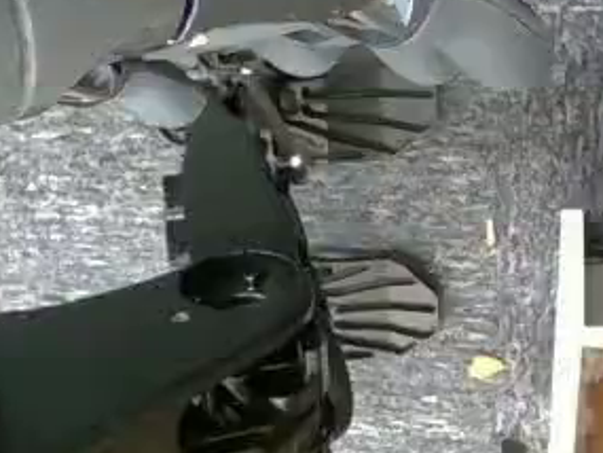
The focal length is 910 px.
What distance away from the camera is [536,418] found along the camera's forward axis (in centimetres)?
91.7

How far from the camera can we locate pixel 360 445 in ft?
3.276

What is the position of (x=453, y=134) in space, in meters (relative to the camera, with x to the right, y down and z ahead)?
(0.137, -0.081, 0.818)

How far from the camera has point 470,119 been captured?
0.808m

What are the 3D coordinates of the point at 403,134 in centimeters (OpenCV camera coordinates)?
(9.1, -8.2, 82.2)

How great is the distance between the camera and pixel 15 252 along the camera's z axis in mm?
1030

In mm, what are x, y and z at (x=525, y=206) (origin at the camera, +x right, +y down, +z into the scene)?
(204, -17, 825)

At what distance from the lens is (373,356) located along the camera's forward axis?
3.083ft

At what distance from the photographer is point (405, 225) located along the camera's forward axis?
870mm

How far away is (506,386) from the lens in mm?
911

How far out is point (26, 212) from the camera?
1002 mm

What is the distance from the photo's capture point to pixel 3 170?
986mm
